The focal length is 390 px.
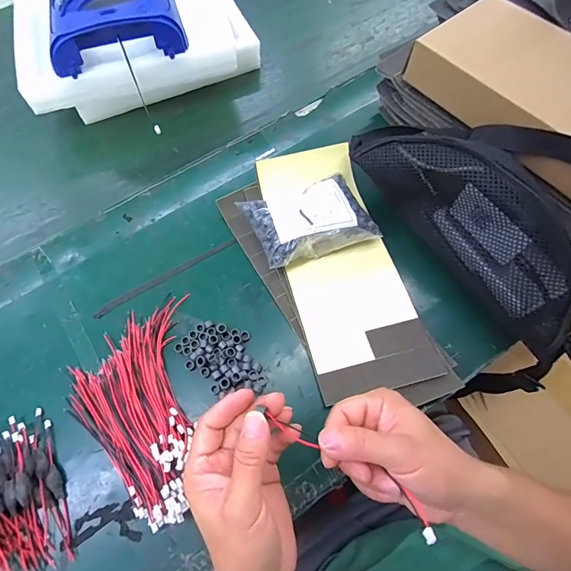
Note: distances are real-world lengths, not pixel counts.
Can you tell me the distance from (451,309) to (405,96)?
0.905 feet

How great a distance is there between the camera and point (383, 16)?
63.5cm

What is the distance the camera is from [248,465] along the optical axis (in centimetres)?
25.9

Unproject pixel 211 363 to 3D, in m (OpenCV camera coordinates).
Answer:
(-0.079, 0.079, 0.403)

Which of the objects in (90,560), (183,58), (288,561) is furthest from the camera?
(183,58)

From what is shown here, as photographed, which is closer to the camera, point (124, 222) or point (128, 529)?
point (128, 529)

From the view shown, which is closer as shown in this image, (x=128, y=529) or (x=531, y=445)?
(x=128, y=529)

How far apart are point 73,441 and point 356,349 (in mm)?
301

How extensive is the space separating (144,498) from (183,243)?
26.9 centimetres

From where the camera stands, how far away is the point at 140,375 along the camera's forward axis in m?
0.395

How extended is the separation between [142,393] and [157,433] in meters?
0.042

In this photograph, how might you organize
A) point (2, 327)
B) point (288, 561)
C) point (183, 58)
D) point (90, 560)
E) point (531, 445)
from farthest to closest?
point (531, 445) → point (183, 58) → point (2, 327) → point (90, 560) → point (288, 561)

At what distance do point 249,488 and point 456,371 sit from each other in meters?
0.255

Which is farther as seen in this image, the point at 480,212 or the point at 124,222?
the point at 124,222

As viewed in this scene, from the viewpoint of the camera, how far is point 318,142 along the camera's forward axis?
544 millimetres

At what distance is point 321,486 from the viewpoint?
1.228 ft

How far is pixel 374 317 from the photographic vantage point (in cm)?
43.8

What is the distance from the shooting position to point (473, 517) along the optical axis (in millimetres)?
295

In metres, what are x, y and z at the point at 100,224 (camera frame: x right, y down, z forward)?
(-0.238, -0.079, 0.469)

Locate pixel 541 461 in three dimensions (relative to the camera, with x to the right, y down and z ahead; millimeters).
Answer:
(326, 225, 563)

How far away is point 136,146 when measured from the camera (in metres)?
0.508

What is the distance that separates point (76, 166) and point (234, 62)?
26.1 cm

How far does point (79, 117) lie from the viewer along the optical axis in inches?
20.26
